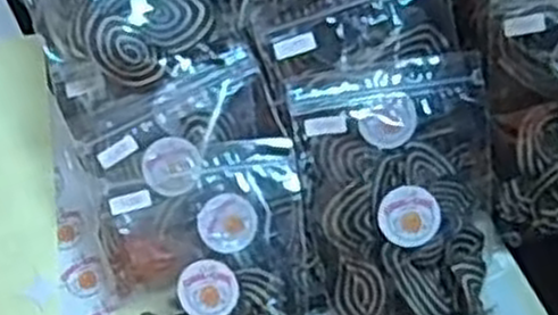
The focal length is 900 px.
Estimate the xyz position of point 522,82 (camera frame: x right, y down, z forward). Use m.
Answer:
(0.124, -0.038, 0.466)

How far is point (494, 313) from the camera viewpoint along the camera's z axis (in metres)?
0.470

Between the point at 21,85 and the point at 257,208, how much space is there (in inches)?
6.56

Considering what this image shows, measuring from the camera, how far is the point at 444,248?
454 mm

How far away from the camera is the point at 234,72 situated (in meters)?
0.451

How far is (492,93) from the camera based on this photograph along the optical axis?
1.506ft

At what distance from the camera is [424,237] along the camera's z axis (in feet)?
1.461

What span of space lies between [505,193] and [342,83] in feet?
0.340

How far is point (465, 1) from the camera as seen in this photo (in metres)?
0.456

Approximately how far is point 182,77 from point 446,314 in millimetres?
177

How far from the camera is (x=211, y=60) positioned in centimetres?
44.9

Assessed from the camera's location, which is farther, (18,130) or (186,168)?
(18,130)

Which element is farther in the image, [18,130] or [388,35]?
[18,130]

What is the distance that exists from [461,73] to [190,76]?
13.6 cm

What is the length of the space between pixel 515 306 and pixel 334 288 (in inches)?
3.77

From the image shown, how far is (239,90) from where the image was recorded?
1.483 ft

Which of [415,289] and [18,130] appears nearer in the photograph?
[415,289]

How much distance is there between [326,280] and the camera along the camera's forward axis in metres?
0.459

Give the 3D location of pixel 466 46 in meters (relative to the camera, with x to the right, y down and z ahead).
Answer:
(0.094, -0.056, 0.459)

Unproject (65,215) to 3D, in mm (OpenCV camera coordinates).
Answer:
(-119, 32, 497)

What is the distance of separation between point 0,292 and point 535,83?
30.1cm
